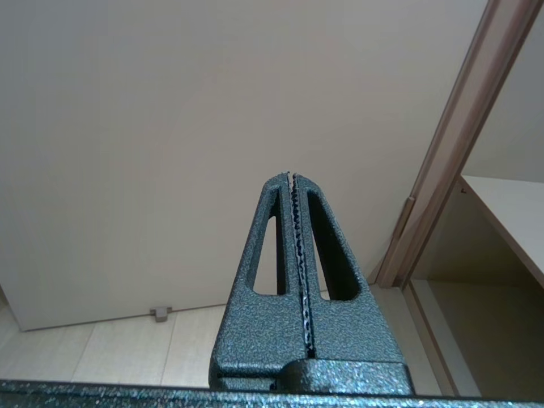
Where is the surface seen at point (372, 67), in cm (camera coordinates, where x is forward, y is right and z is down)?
(65.3, 17.5, -24.1)

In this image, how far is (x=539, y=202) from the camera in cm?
77.7

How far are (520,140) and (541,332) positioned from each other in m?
0.495

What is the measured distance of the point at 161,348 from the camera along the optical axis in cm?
82.8

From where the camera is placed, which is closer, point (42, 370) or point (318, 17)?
point (318, 17)

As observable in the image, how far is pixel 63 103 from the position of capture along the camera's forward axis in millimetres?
570

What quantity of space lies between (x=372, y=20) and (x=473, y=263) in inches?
27.94

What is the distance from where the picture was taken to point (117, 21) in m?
0.522

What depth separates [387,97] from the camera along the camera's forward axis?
0.698 meters

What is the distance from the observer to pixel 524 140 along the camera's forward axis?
775 millimetres

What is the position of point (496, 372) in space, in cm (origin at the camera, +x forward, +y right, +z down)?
(83.4, 49.8, 37.6)

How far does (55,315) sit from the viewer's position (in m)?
0.812

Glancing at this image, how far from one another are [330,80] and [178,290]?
0.579 meters

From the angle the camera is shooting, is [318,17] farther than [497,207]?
No

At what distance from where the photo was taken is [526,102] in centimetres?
72.1

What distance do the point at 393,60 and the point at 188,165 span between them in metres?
0.414

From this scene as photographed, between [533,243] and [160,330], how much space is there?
0.794 metres

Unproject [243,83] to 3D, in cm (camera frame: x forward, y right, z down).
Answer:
(61.7, -4.9, -20.4)

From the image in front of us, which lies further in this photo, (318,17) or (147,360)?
(147,360)

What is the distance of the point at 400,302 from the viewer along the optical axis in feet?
3.366

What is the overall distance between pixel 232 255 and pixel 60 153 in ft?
1.358
